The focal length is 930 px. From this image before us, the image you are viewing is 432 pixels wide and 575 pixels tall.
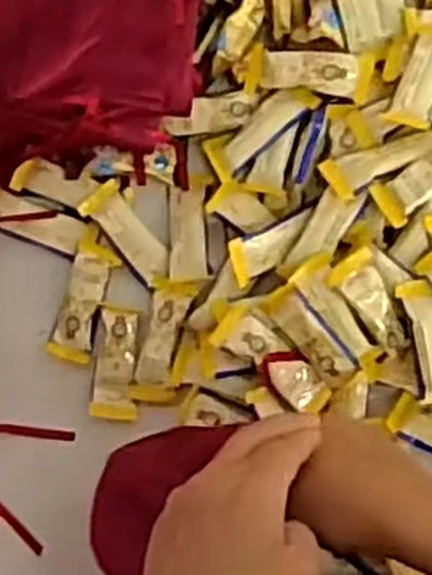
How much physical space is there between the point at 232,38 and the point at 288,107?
0.058 m

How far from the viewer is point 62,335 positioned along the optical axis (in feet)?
2.045

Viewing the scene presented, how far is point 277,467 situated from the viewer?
0.398 meters

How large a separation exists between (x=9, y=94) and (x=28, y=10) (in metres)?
0.056

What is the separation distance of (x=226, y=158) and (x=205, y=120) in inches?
1.39

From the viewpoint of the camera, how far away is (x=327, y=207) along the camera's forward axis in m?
0.595

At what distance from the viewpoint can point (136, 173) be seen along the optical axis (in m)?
0.633

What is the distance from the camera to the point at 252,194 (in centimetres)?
62.4

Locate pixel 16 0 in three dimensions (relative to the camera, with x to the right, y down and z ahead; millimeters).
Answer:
(-129, -186, 600)

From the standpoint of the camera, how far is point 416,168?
577 millimetres

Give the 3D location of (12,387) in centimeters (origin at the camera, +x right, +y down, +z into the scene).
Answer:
(-14.0, 6.9, 62.6)

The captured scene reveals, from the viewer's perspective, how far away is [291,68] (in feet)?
2.020

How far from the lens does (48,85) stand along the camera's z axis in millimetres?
590

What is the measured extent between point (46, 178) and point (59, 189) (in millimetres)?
13

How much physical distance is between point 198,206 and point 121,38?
0.401ft

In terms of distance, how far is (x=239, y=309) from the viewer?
59.9 cm

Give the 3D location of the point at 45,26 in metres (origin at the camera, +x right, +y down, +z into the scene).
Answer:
(-0.108, -0.165, 0.586)

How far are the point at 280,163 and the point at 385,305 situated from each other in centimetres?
11.7
